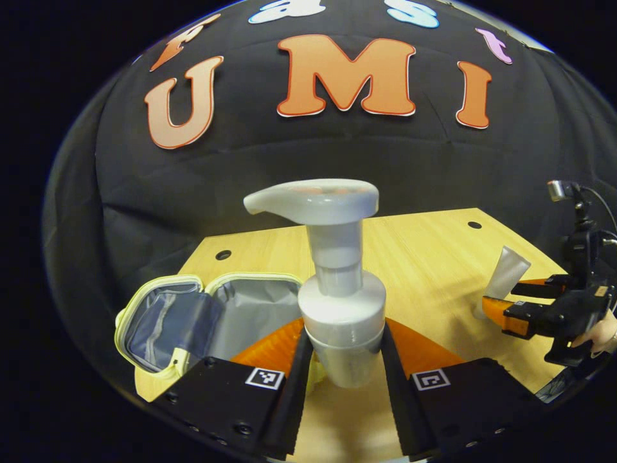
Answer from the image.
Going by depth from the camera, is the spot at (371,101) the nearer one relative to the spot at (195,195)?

Yep.

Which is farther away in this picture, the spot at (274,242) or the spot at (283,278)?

The spot at (274,242).

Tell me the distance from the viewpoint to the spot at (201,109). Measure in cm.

Roughly 42.2 cm.

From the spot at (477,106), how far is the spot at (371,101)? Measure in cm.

Roughly 39.8 cm.

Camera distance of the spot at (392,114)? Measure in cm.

Roughly 45.9 cm.

